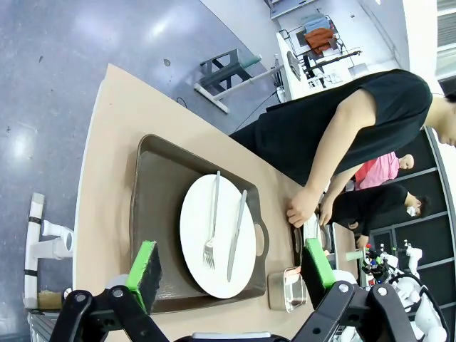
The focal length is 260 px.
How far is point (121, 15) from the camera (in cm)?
158.0
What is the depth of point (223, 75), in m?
2.098
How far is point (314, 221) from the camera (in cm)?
113.4
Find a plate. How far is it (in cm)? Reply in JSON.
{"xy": [198, 202], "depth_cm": 48.8}
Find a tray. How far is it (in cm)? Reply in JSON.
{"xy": [168, 169], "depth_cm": 47.0}
